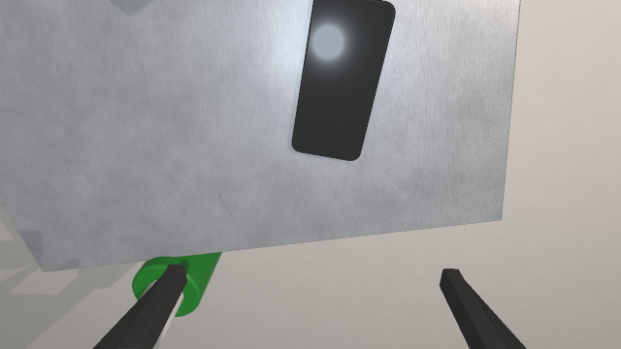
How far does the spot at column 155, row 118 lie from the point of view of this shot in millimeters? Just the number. 350
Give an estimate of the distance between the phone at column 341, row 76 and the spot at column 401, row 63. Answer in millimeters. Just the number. 60
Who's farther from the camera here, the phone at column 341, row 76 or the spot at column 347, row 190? spot at column 347, row 190
